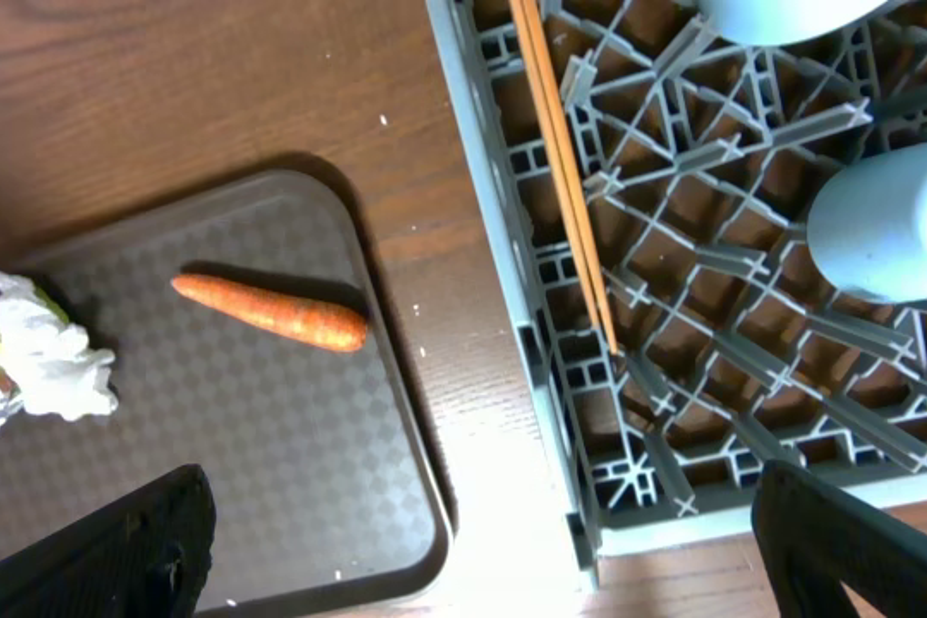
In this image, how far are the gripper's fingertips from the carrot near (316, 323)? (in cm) Approx. 27.2 cm
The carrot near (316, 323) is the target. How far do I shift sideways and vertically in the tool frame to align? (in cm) 9.8 cm to the left; 8.3 cm down
